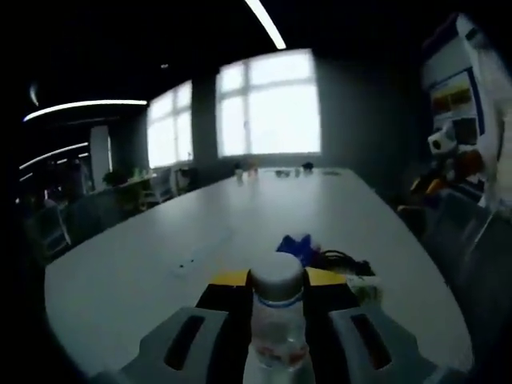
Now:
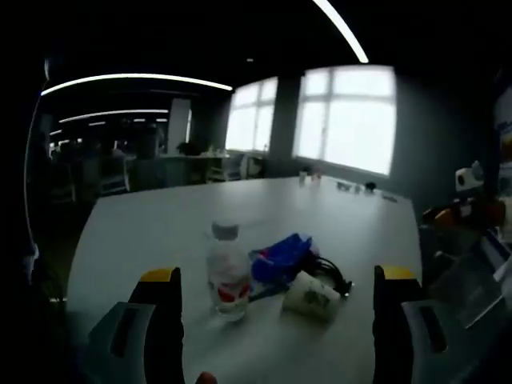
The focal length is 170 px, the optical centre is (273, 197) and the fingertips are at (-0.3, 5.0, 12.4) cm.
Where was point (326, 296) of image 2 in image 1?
[371, 285]
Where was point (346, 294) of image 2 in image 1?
[373, 273]
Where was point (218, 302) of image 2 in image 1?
[273, 364]
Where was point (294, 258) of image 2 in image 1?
[303, 263]
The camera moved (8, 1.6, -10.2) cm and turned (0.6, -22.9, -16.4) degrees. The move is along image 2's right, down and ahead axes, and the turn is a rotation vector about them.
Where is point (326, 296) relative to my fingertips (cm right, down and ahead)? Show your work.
Same point in image 1: (371, 285)
Lens distortion: too large to triangulate
Depth by eye ≈ 23.1 cm
Right of the camera ≈ 8.5 cm
Down from the camera ≈ 16.0 cm
Offset = (right, down, depth) − fingertips = (8.5, 16.0, 23.1) − (-0.3, 5.0, 12.4) = (8.8, 11.0, 10.7) cm
Would closing now pinch that exact spot? no
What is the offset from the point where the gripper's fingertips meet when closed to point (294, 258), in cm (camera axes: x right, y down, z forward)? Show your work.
Same point in image 1: (303, 263)
Lens distortion: small
With the camera's turn undone = (303, 263) rotated by (-0.6, 22.9, 16.4) degrees = (357, 292)
Disparity in x = 357 − 294 = 63 px
Pixels from centre = 357 − 273 = 84 px
Depth = (focal length × move right − pixels from centre × move ahead) / disparity = (170 × 8 − 84 × (-10.2)) / 63 = (1360 − (-856.8)) / 63 = 2216.8 / 63 = 35.2 cm
Right of the camera ≈ 4.6 cm
Down from the camera ≈ 13.2 cm
Offset = (right, down, depth) − fingertips = (4.6, 13.2, 35.2) − (-0.3, 5.0, 12.4) = (4.9, 8.2, 22.8) cm
Would closing now pinch that exact spot? no
